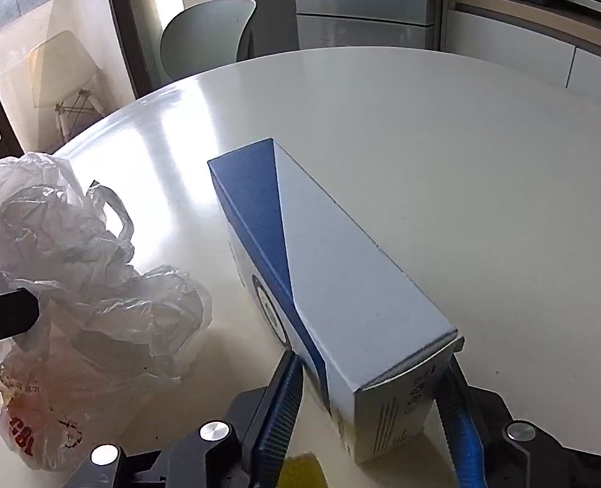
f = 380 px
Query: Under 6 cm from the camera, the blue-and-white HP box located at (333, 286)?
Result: no
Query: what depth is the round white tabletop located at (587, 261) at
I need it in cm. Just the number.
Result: 18.0
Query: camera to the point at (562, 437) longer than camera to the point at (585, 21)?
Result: no
